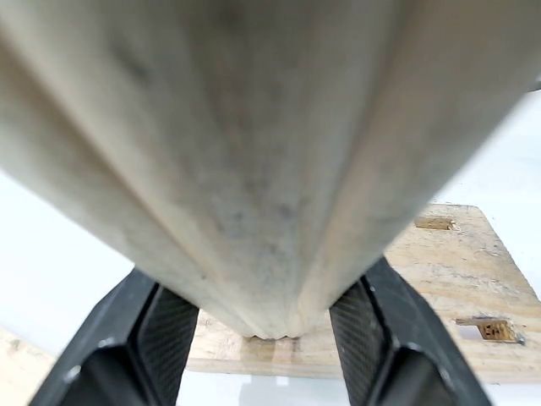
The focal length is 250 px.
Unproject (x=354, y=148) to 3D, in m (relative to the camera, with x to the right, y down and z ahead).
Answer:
(0.012, -0.010, 0.036)

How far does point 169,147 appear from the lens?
3.4 cm

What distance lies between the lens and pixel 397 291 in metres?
0.06

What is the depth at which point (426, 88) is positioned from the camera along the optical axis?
30 millimetres

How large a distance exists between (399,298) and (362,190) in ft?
0.11

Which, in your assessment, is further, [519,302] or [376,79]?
[519,302]

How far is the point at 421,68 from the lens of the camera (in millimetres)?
29

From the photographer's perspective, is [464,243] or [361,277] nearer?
[361,277]

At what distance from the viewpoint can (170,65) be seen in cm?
2.8

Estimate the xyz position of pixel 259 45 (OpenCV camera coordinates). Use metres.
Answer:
(-0.001, -0.018, 0.027)

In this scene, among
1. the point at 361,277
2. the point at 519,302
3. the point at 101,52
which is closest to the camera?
the point at 101,52

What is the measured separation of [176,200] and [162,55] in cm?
2.0

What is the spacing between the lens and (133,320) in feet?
0.18

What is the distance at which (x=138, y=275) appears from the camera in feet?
0.21

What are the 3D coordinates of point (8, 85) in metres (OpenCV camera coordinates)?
(-0.030, -0.015, 0.028)

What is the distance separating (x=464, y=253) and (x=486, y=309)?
31 mm

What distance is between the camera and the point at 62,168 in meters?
0.04

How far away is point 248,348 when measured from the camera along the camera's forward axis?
0.361 feet

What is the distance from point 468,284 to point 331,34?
14.0 centimetres

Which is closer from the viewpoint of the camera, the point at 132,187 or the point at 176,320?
the point at 132,187

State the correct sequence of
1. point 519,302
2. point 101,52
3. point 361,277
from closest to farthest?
1. point 101,52
2. point 361,277
3. point 519,302

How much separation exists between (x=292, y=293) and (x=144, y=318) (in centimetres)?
3.5
